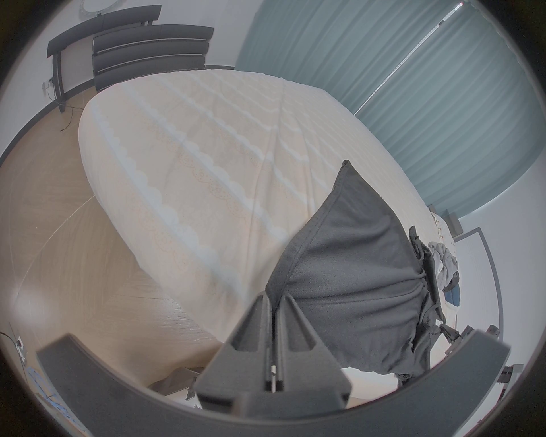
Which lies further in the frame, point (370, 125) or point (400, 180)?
point (370, 125)

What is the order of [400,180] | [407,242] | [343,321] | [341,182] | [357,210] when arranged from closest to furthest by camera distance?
[343,321]
[357,210]
[341,182]
[407,242]
[400,180]

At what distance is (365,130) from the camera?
0.82m

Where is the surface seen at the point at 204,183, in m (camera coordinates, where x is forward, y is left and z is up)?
(0.153, 0.075, 0.038)

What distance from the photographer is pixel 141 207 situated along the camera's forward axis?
0.391ft

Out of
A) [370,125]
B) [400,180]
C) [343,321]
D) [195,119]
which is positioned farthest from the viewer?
[370,125]

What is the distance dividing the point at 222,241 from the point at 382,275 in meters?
0.26

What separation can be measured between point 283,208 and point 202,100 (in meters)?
0.25

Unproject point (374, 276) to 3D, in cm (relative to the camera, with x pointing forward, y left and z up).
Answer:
(19.6, -16.3, -9.2)

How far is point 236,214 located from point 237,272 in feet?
0.20

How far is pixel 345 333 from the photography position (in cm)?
13.8

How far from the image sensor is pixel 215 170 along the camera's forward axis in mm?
167

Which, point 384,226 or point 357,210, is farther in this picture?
point 384,226

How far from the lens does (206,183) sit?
15.4 cm

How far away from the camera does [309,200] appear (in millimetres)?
213

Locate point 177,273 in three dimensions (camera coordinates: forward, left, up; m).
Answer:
(0.118, 0.089, -0.052)

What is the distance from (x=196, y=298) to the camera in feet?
0.39

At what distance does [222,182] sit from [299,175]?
0.402ft

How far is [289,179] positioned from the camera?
0.707 ft

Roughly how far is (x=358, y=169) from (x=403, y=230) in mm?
210

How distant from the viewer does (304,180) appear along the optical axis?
0.23 m

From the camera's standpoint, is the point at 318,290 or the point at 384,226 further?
the point at 384,226

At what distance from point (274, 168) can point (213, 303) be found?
0.19m
